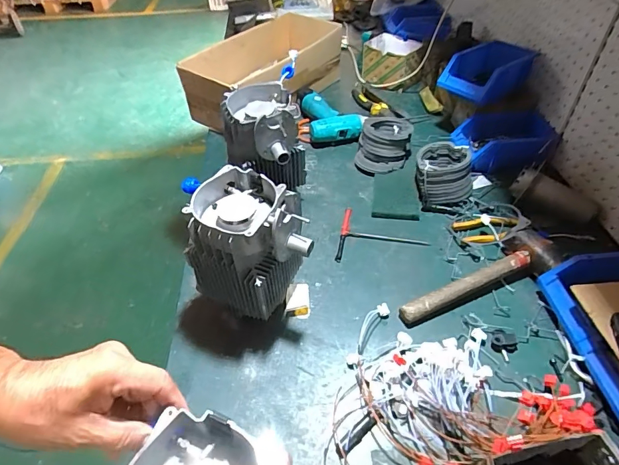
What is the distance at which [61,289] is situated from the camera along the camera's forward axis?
1.698 meters

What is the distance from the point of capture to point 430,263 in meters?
0.707

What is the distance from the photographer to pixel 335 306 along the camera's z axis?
2.146 feet

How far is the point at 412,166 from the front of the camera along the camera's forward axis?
88.2 centimetres

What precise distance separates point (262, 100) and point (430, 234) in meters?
0.388

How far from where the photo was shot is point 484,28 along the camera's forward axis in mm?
1088

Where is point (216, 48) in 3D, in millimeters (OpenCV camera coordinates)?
(-243, -478, 1086)

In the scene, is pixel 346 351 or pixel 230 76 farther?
pixel 230 76

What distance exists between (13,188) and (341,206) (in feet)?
6.356

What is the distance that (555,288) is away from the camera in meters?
0.611

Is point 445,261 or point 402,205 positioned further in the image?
point 402,205

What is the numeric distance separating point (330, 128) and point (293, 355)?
21.29 inches

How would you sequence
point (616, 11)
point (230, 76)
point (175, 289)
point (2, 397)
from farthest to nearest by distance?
point (175, 289), point (230, 76), point (616, 11), point (2, 397)

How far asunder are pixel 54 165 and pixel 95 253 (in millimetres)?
687

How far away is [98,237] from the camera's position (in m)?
1.826

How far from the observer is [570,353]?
1.848ft

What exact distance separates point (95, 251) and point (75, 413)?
165.3cm

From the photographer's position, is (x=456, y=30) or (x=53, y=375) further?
(x=456, y=30)

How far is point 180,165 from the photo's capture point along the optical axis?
6.523ft

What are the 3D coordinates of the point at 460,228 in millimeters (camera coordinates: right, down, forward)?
(274, -7, 757)

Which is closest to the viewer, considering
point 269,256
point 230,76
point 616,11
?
point 269,256

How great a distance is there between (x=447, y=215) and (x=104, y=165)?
1810mm

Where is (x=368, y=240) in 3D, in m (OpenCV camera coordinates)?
(0.106, 0.014, 0.752)
